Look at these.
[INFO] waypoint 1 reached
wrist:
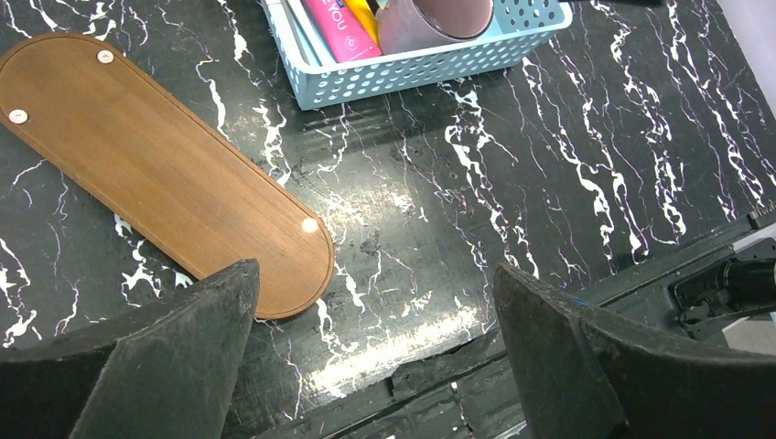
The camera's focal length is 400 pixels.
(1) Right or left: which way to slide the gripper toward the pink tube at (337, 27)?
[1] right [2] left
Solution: 2
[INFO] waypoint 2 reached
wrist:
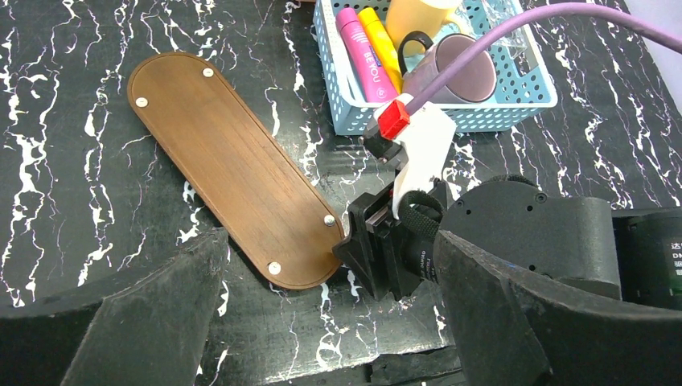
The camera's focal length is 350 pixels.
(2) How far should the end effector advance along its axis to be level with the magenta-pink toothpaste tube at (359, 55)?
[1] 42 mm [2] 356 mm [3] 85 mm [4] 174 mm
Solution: 2
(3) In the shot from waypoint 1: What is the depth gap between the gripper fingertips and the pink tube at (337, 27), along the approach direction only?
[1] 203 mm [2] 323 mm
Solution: 2
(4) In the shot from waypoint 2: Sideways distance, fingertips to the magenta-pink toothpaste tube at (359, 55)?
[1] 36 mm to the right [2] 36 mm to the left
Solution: 1
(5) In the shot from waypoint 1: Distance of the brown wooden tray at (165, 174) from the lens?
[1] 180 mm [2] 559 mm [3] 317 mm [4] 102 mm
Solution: 3
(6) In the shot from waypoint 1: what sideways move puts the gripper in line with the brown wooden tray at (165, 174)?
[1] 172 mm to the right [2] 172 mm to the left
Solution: 2
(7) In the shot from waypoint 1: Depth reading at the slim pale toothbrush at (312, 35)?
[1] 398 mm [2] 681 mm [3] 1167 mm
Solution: 1
